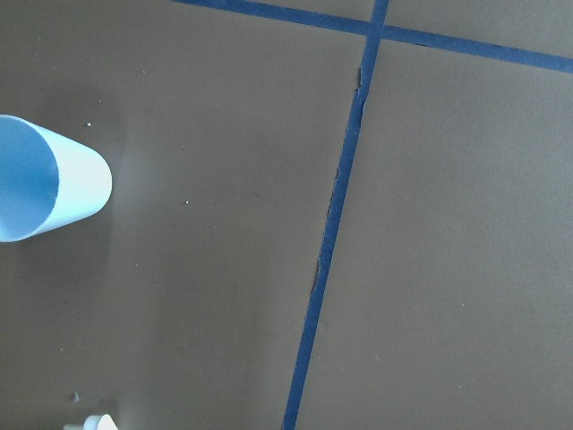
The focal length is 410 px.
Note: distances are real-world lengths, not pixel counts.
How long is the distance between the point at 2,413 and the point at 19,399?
0.021 metres

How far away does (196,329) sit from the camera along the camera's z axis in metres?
0.333

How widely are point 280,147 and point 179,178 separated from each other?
8.4 centimetres

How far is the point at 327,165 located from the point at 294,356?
15.3 centimetres

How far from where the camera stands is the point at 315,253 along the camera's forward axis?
32.3cm

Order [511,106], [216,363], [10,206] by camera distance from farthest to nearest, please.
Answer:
[216,363] → [511,106] → [10,206]

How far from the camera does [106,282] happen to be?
1.103 feet

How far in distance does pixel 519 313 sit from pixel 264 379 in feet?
0.669

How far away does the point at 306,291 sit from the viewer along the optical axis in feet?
1.066

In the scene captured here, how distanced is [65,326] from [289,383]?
190mm

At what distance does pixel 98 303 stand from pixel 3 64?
208 mm

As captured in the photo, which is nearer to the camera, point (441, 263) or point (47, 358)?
point (441, 263)

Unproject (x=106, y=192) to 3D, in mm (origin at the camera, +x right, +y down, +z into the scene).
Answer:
(-141, -17, 323)

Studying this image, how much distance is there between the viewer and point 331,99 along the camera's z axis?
315 millimetres

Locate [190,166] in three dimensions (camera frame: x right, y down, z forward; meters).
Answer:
(-0.077, -0.037, 0.326)

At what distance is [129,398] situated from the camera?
340mm

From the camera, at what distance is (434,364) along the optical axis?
1.053 ft

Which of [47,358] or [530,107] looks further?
[47,358]

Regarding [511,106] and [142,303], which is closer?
[511,106]

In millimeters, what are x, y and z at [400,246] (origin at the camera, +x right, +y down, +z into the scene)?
(87, 25, 318)

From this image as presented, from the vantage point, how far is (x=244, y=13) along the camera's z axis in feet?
1.038

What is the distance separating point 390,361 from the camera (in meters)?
0.323

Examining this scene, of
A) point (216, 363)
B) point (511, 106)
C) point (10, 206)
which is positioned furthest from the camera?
point (216, 363)
